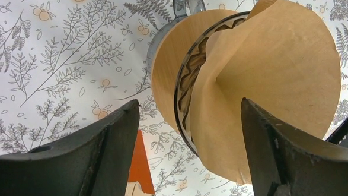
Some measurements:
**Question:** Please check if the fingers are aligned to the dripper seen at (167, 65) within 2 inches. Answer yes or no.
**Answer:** Yes.

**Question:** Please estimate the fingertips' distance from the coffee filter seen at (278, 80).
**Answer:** About 2.8 inches.

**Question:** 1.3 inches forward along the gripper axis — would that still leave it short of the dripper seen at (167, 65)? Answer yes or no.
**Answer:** Yes.

